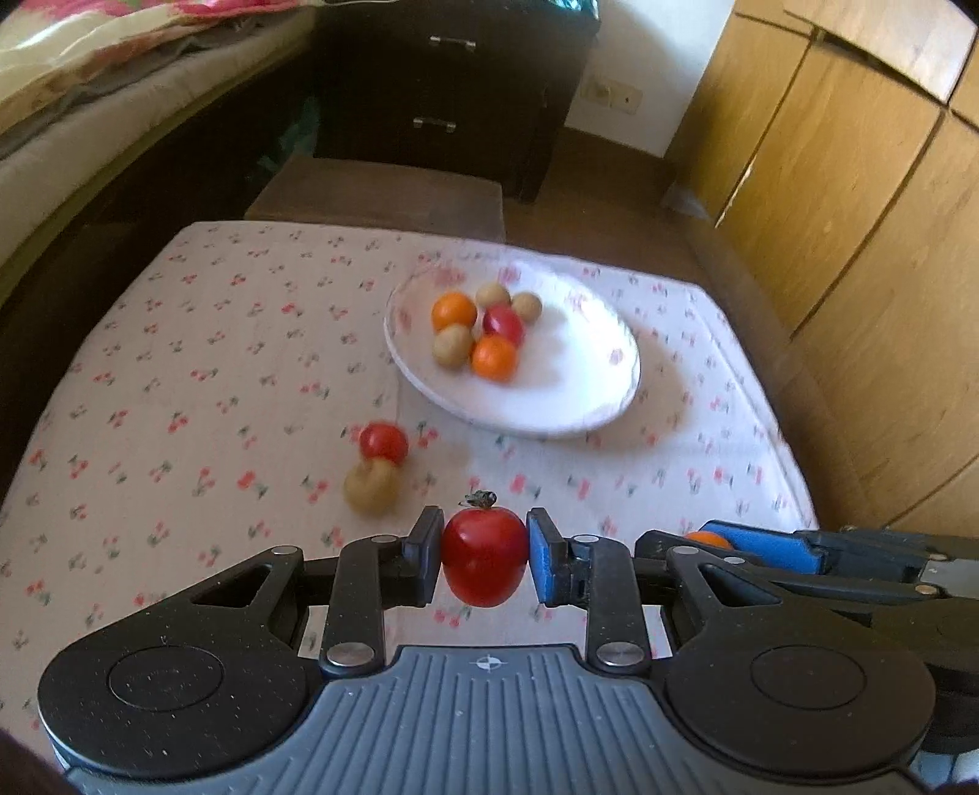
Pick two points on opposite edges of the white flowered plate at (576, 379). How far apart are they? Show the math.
Real size ≈ 17.9 cm
Edges: (387, 311), (638, 381)
Size in the image = √((638 - 387)² + (381 - 311)²) = 261 px
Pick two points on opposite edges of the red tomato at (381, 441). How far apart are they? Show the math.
Real size ≈ 2.8 cm
Edges: (359, 437), (408, 447)
Size in the image = √((408 - 359)² + (447 - 437)²) = 50 px
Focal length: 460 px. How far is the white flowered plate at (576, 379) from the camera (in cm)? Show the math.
Distance from the camera = focal length × real size / size in the image = 460 × 17.9 / 261 = 31.5 cm
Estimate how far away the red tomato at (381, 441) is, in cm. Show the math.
Distance from the camera = focal length × real size / size in the image = 460 × 2.8 / 50 = 25.8 cm
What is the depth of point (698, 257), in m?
1.088
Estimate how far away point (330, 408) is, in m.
0.275
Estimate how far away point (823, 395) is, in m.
0.673
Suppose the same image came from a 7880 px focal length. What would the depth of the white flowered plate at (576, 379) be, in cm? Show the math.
Distance from the camera = focal length × real size / size in the image = 7880 × 17.9 / 261 = 540.4 cm
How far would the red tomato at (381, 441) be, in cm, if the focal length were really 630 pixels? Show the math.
Distance from the camera = focal length × real size / size in the image = 630 × 2.8 / 50 = 35.3 cm
